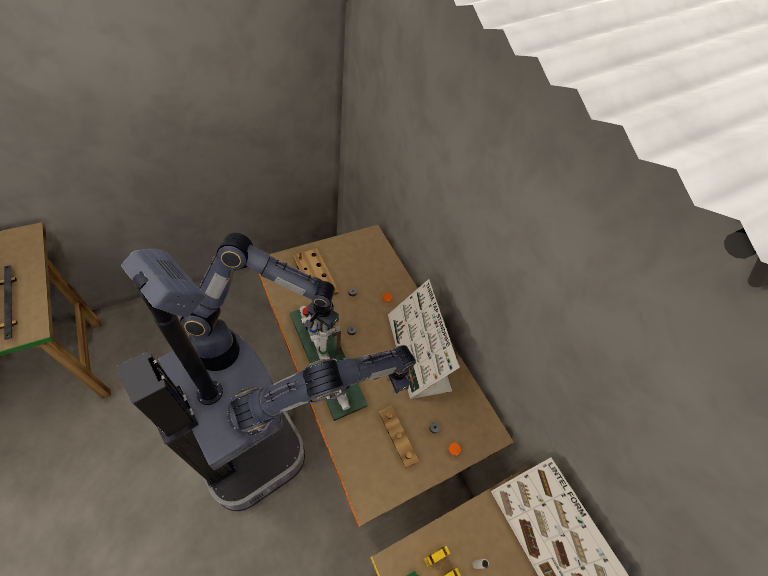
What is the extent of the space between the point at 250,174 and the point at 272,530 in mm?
1929

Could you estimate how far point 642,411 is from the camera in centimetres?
110.1

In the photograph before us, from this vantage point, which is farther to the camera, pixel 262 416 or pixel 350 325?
pixel 350 325

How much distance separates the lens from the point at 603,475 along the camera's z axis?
51.63 inches

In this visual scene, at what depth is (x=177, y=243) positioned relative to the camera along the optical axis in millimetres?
2565

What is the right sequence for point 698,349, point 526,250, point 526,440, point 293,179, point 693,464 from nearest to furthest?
point 698,349
point 693,464
point 526,250
point 526,440
point 293,179

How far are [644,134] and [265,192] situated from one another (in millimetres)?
2377

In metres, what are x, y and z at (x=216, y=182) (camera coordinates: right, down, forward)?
(-0.951, -0.599, 2.350)

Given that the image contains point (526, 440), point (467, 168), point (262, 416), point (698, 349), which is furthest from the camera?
point (526, 440)

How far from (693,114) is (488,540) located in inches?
58.93

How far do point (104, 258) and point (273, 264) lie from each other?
1688 millimetres

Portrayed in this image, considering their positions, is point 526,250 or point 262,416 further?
point 526,250

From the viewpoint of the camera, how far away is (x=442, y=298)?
1933mm

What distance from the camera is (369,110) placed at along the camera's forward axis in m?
2.029

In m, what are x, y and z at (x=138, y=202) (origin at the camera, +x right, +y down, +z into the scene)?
(-1.322, -0.460, 2.229)

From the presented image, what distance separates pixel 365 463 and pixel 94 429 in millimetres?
1671

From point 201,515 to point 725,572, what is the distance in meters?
2.124

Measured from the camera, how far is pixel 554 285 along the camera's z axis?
49.36 inches

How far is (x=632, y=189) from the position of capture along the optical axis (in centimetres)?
94.1

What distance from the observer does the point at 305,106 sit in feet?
7.316

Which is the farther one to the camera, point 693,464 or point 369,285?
point 369,285

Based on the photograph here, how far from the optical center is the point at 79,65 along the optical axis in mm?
1649

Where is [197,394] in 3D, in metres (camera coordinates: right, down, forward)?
(-0.664, 0.379, 1.475)
